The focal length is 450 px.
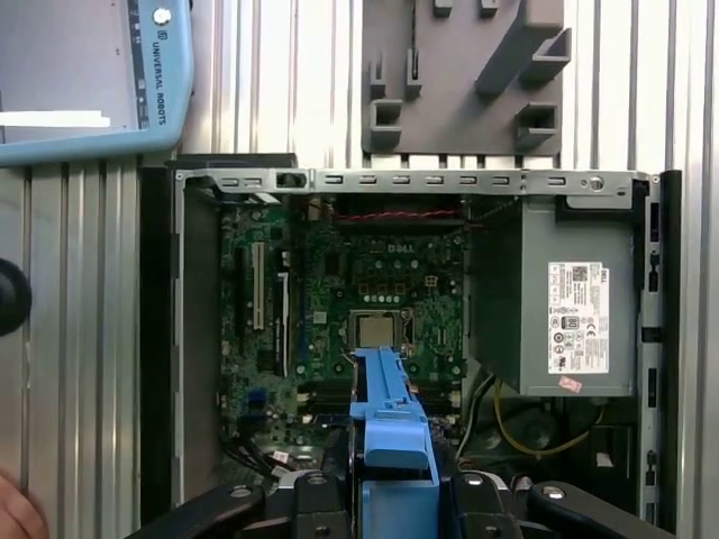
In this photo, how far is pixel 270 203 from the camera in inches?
17.54

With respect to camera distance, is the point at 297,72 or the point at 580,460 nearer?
the point at 580,460

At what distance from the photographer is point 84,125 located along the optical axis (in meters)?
0.434

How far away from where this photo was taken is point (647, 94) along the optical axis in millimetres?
460

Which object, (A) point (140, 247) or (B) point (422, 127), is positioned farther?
(B) point (422, 127)

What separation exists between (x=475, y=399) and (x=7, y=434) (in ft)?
1.622

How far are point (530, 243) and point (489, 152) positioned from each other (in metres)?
0.183

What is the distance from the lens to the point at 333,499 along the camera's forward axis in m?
0.098

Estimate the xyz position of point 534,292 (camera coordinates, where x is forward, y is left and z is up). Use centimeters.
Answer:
(30.7, -12.1, -1.2)

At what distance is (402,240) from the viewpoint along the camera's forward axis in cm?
44.7

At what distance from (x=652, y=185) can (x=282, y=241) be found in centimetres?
31.3

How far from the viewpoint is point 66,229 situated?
0.466 metres

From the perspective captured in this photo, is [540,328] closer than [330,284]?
Yes

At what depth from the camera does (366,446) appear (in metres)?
0.123

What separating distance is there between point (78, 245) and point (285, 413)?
0.282 metres

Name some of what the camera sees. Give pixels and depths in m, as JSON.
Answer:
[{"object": "grey power supply", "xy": [522, 336], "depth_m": 0.307}, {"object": "white sticker", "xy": [579, 318], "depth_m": 0.306}]

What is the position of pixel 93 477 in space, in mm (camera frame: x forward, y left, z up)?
(468, 283, -217)

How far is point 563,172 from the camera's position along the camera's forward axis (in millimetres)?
292
